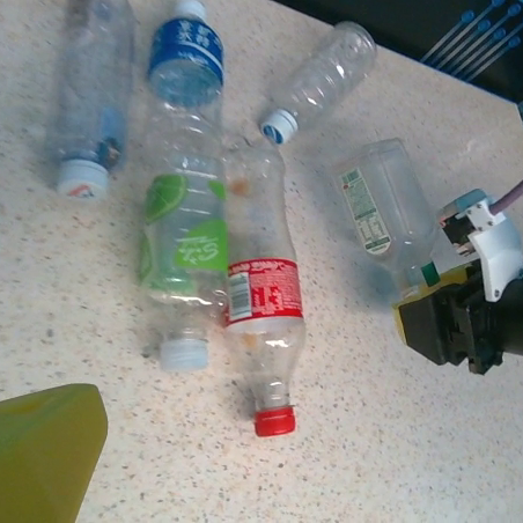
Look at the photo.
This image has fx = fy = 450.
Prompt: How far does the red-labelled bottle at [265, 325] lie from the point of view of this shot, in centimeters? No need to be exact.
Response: About 33cm.

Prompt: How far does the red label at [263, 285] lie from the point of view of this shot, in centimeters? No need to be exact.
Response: About 33cm.

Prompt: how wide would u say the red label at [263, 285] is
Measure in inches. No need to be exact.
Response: Probably around 2in.

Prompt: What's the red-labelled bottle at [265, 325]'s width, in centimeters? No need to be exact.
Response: 5cm or so.

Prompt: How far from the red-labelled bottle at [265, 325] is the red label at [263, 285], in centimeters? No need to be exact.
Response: They're about 3cm apart.

